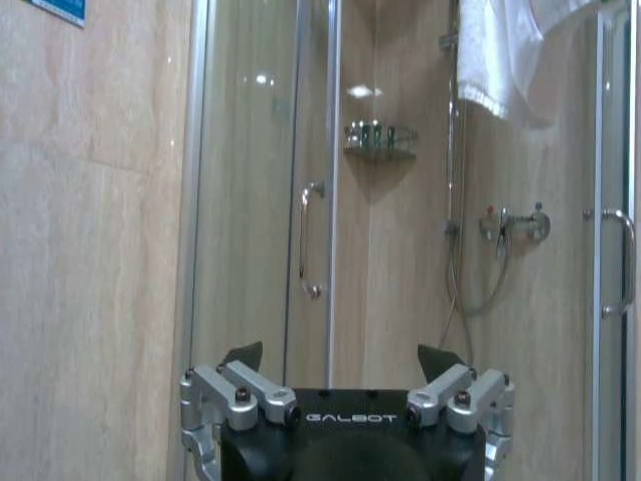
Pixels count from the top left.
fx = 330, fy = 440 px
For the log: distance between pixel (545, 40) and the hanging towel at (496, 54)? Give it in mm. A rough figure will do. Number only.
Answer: 72
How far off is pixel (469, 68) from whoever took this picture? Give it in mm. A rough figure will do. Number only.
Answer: 524
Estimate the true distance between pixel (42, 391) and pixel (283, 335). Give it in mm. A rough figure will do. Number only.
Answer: 492
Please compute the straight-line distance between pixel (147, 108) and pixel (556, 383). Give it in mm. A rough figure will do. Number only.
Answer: 1286
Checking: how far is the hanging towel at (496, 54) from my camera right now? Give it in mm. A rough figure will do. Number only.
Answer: 515
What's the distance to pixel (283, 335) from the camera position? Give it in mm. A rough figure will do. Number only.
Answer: 605
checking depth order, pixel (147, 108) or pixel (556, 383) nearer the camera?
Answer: pixel (147, 108)
